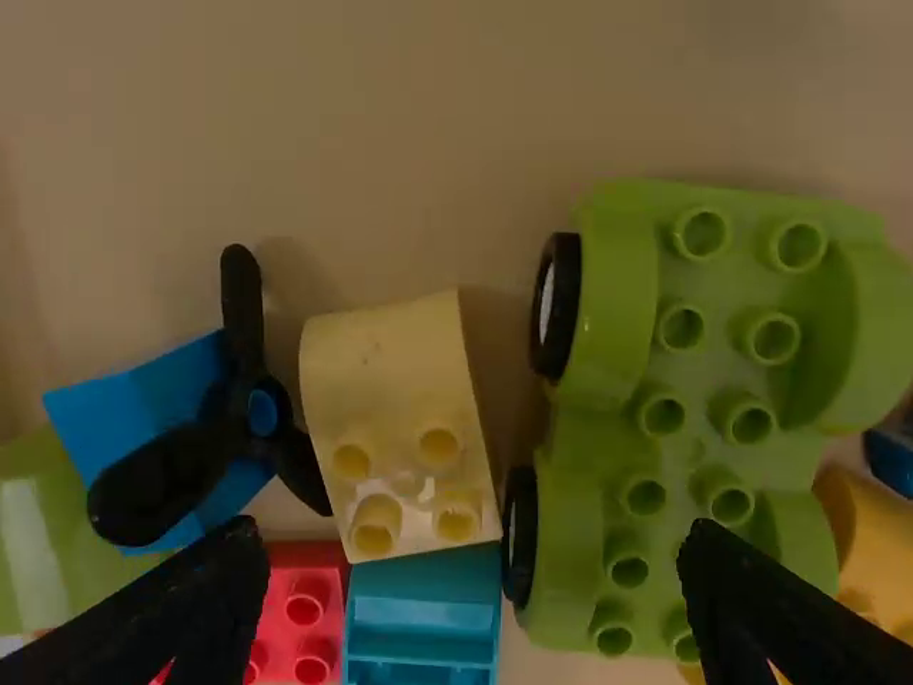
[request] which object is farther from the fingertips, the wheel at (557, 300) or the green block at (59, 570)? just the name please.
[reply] the green block
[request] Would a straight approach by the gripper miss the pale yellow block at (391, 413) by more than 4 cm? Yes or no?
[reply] no
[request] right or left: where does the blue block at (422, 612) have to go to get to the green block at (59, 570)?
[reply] left
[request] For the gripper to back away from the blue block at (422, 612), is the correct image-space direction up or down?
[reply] up
